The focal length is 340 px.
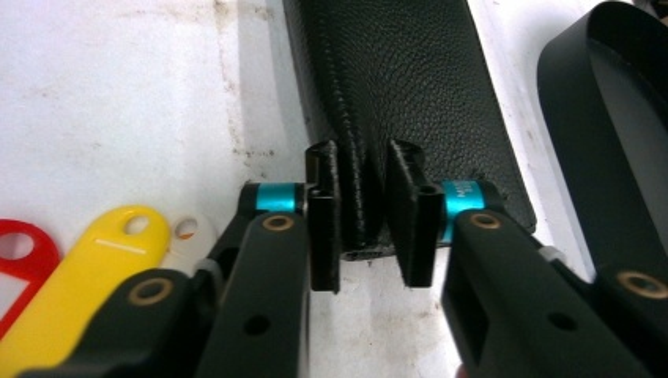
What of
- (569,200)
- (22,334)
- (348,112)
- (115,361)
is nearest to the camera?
(115,361)

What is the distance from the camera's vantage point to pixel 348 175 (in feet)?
0.32

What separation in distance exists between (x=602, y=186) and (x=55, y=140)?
21.8 centimetres

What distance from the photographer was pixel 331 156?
0.09 m

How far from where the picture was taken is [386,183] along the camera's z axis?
9.7cm

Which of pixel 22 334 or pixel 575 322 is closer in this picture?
pixel 575 322

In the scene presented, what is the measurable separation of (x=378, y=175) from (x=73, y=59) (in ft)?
0.32

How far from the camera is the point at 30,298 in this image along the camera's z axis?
7.9cm

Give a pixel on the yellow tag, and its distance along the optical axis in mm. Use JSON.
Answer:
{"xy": [103, 268], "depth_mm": 82}

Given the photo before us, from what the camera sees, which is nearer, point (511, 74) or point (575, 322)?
point (575, 322)

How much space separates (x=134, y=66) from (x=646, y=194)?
0.28m

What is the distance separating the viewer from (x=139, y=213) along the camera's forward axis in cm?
9.3

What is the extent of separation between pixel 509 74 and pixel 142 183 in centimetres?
19.3

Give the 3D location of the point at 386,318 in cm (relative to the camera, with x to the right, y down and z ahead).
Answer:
(1.8, 4.4, 11.5)

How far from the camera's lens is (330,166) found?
0.284 ft

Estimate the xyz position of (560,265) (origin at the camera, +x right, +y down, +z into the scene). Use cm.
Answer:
(4.4, 1.5, 6.6)

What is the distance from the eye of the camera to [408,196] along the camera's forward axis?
0.259ft

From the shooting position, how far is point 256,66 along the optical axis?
12.8 cm
